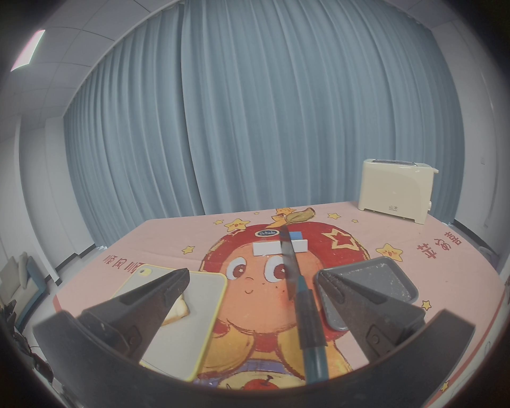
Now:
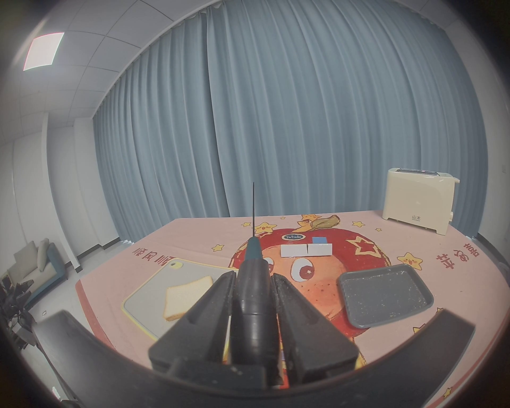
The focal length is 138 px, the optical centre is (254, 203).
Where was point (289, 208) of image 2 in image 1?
[265, 203]
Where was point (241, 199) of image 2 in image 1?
[216, 196]
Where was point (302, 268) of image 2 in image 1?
[276, 267]
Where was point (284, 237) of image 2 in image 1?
[257, 233]
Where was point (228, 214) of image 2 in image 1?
[202, 213]
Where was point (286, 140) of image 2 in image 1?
[260, 134]
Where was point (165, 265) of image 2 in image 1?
[135, 272]
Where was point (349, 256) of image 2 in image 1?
[325, 250]
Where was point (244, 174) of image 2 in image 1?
[218, 169]
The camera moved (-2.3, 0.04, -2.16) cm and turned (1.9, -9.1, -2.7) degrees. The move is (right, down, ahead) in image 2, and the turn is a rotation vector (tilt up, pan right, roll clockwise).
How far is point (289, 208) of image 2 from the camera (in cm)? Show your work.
Same point in image 1: (265, 203)
Lens distortion: small
With the camera's turn undone = (265, 203) rotated by (-1.9, 9.1, 2.7) degrees = (287, 209)
Disparity in x = 287 - 289 = -2 px, too small to triangulate
Estimated depth ~ 101.9 cm
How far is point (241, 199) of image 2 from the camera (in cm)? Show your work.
Same point in image 1: (216, 196)
Lens distortion: small
With the camera's turn undone = (216, 196) rotated by (-1.9, 9.1, 2.7) degrees = (239, 200)
Disparity in x = 239 - 241 = -2 px, too small to triangulate
Estimated depth ~ 111.0 cm
